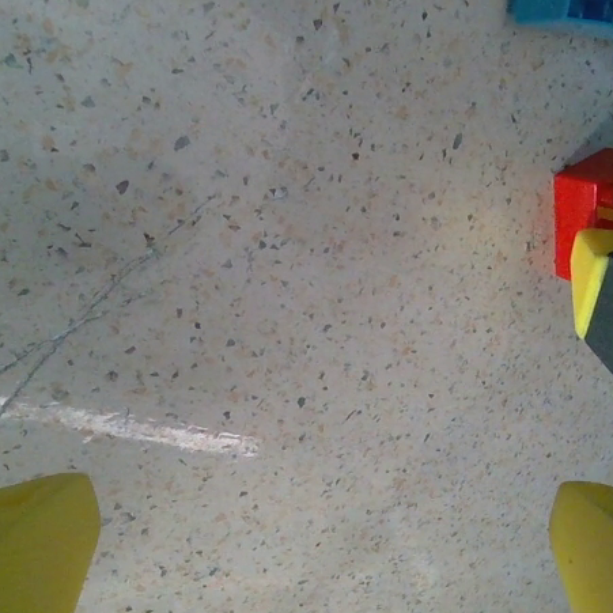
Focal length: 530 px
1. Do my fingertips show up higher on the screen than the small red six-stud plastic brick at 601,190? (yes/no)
no
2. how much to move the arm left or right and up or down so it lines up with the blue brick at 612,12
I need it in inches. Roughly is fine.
4 inches to the right, then 3 inches up
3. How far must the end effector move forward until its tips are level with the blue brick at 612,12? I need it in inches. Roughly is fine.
5 inches
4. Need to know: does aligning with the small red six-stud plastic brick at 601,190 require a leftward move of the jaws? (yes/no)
no
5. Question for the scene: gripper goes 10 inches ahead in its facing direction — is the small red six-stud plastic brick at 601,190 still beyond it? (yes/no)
no
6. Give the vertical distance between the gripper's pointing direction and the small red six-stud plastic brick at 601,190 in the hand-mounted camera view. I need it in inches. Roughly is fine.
1 inch up
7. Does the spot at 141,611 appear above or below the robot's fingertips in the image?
below
